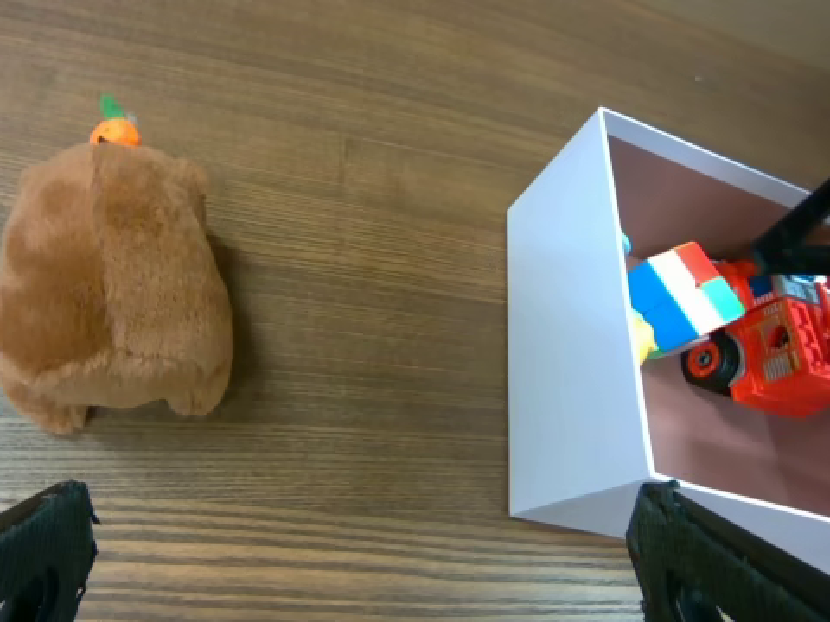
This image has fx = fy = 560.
Query: With respect to the brown plush toy, does a rightward slide of the gripper in the camera image move it away from it or toward it?
Result: Away from it
Query: If a perception system reported the brown plush toy's side relative to the gripper in the camera view without error, which side would it report, right or left?
Result: Left
